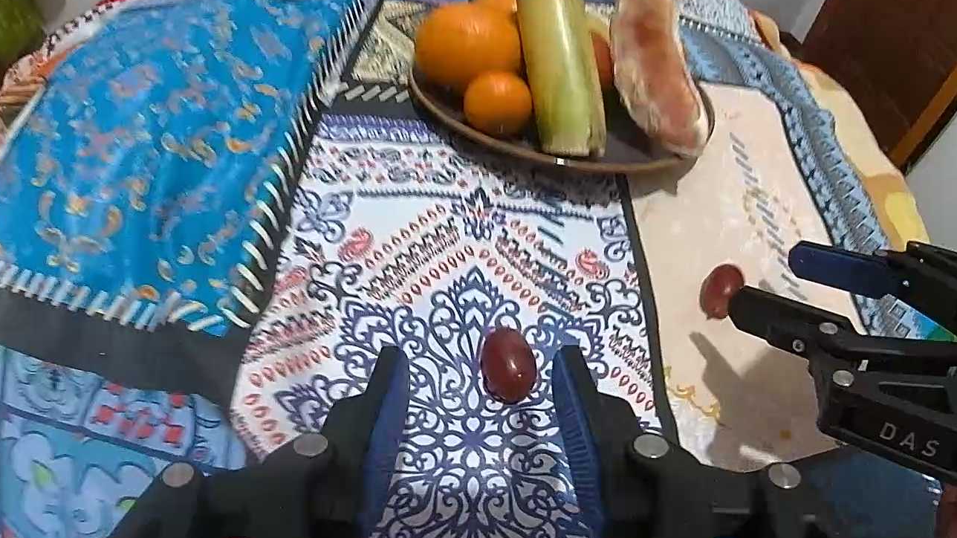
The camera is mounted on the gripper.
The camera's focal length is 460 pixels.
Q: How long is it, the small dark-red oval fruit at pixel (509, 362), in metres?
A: 0.029 m
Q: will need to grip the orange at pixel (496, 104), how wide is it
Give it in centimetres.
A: 3.4 cm
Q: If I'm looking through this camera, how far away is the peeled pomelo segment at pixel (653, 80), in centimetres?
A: 22.1 cm
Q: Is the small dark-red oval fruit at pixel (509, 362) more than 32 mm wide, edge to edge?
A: No
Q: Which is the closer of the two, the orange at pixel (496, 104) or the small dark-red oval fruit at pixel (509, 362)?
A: The small dark-red oval fruit
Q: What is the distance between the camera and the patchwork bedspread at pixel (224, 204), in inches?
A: 7.4 in
